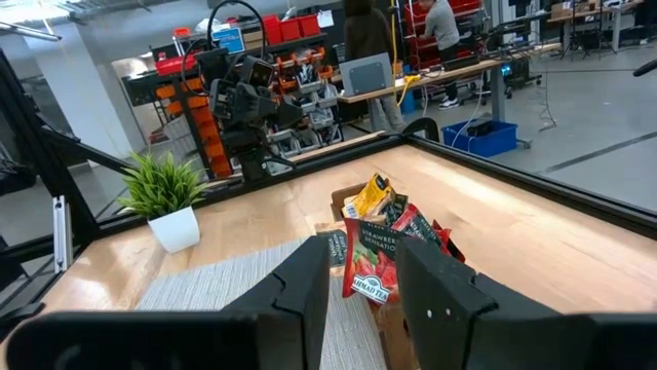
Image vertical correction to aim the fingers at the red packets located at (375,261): down
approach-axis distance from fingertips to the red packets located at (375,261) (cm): 14.0
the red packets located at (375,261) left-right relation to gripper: right
